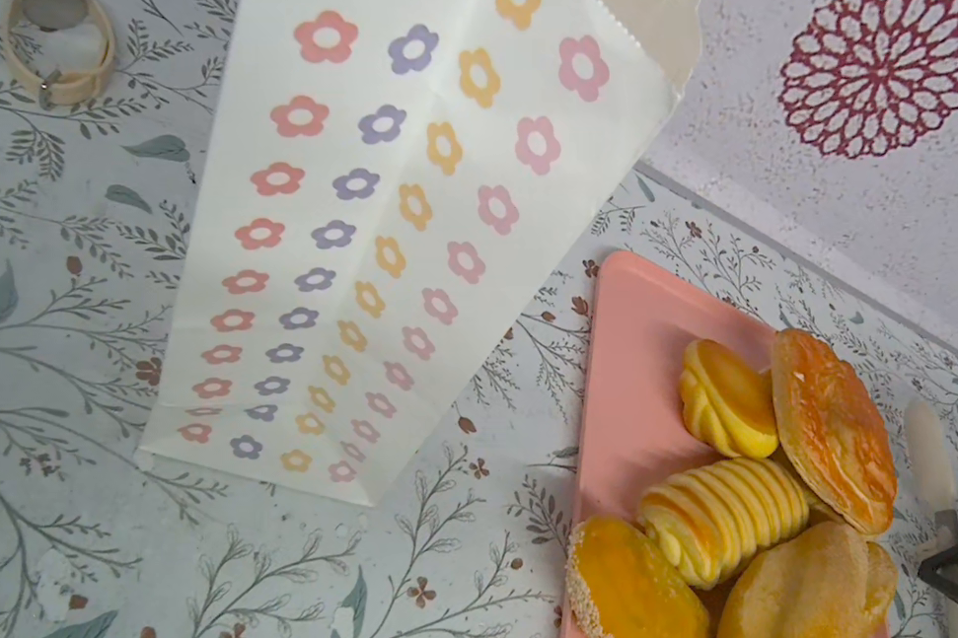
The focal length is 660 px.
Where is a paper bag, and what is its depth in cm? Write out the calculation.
Location: (465, 38)
Opposite edges: (223, 86), (629, 167)
Size in the image = √((629 − 223)² + (167 − 86)²) = 414 px
Actual size ≈ 9.7 cm
Depth = focal length × actual size ÷ size in the image = 660 × 9.7 ÷ 414 = 15.5 cm
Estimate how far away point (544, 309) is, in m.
0.478
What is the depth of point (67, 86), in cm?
35.2
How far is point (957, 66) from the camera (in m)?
0.571
